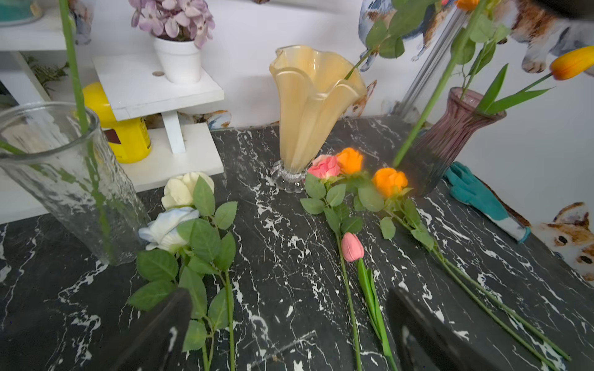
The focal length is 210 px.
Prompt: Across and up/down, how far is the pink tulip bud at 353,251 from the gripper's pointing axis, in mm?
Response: 104 right, 164 down

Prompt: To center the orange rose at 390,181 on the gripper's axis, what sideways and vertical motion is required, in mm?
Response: 215 right, 112 down

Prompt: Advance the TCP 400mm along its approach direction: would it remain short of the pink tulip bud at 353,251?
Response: No.

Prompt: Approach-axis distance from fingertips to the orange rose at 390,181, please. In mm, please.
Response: 334

